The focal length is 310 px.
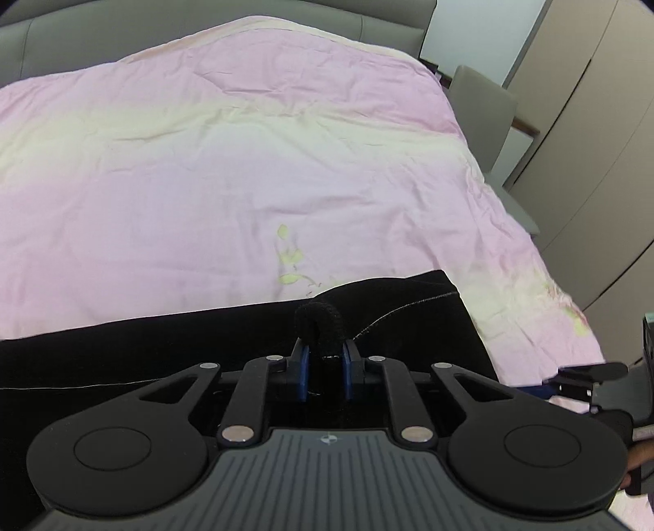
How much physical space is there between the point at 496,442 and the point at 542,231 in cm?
180.3

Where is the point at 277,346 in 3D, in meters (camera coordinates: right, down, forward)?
(-0.047, 0.065, 0.264)

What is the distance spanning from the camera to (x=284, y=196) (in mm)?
404

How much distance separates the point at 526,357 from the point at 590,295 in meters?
1.313

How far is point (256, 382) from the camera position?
0.085m

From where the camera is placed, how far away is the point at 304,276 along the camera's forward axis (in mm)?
333

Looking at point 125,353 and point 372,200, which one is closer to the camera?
point 125,353

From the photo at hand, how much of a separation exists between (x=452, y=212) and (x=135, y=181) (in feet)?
1.629

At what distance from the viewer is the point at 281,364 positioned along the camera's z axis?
0.105 metres

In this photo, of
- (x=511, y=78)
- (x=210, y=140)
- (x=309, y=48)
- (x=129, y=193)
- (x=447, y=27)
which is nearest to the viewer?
(x=129, y=193)

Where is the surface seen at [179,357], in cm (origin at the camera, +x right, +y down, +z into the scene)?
(-12.8, 7.0, 22.8)

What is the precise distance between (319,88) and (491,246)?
1.804 feet

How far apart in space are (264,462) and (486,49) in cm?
187.2

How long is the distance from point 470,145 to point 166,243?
1.236 metres

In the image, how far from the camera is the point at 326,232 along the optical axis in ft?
1.266

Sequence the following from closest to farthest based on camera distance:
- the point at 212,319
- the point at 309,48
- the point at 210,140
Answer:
the point at 212,319
the point at 210,140
the point at 309,48

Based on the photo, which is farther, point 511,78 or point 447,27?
point 511,78

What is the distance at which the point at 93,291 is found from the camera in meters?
0.237

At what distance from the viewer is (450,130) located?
0.787 m

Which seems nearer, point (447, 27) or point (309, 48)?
point (309, 48)

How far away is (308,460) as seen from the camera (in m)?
0.053

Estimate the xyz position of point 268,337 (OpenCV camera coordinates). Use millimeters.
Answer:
(-56, 57, 267)

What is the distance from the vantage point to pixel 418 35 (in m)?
0.973
